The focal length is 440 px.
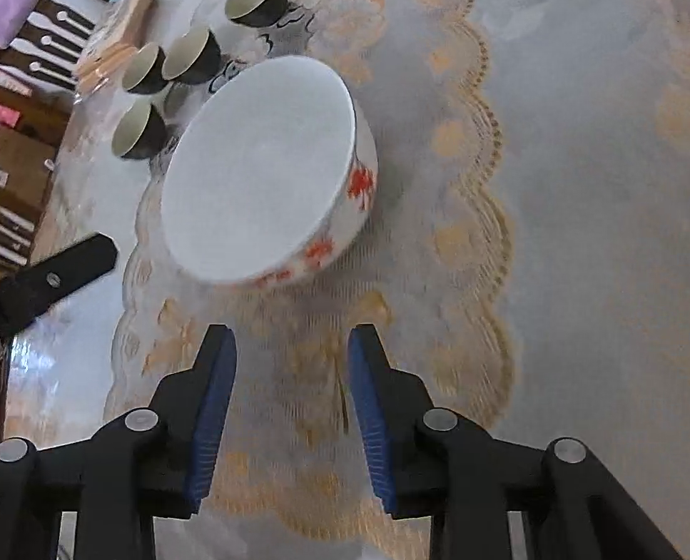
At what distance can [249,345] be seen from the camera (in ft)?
0.859

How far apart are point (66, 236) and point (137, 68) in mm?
206

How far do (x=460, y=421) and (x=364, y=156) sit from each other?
13.5 cm

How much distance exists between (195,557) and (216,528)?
0.033 m

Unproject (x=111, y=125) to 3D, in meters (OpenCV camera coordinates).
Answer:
(-0.269, -0.175, 0.435)

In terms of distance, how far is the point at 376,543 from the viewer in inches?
7.67

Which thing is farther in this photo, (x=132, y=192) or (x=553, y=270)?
(x=132, y=192)

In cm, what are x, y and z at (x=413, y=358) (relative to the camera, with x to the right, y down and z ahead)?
(3.4, 3.9, 21.2)

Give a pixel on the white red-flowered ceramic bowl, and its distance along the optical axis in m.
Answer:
(267,172), 0.205 m

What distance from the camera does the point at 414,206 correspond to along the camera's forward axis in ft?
0.756

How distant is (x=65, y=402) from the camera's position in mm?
351

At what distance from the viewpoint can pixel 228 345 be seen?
110 millimetres

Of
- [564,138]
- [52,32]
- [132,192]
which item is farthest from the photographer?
[52,32]

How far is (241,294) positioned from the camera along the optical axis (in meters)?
0.274

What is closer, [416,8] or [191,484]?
[191,484]

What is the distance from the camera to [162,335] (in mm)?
301

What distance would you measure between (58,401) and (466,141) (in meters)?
0.421

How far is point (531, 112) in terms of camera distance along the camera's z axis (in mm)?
208
